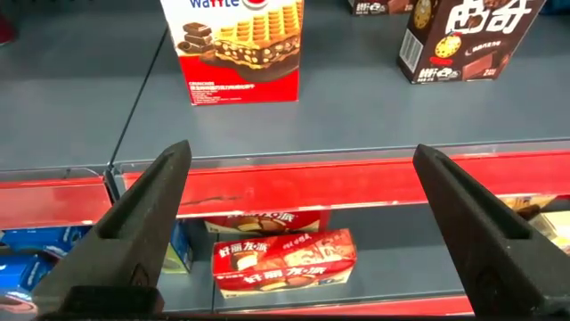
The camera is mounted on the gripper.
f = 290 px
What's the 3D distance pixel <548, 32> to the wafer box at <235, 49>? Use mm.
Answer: 396mm
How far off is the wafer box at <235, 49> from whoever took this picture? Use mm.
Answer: 235mm
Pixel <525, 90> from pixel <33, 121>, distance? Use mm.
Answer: 463mm
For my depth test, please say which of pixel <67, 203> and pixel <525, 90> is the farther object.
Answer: pixel <525, 90>
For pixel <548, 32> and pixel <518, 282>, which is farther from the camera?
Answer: pixel <548, 32>
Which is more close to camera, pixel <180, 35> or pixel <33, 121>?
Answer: pixel <180, 35>
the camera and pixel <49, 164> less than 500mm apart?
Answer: yes
